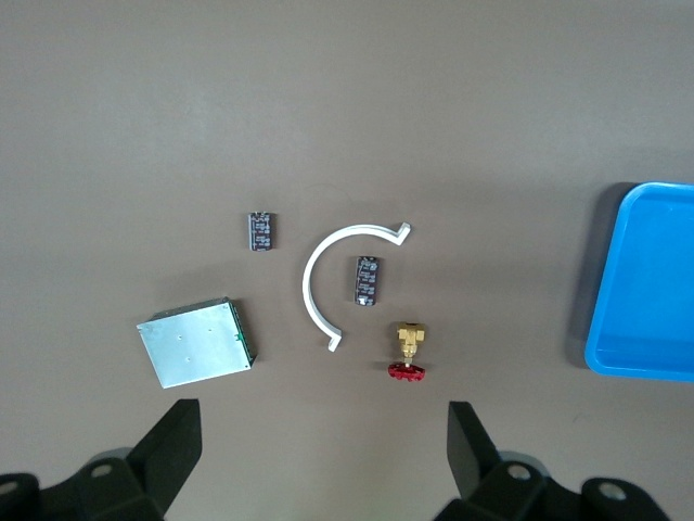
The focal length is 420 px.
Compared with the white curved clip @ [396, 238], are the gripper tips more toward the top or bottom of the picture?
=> Bottom.
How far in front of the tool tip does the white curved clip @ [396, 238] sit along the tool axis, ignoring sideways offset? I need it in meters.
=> ~0.379 meters.
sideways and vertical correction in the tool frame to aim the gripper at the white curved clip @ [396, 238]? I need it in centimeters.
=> Right 6.8 centimeters; up 6.3 centimeters.
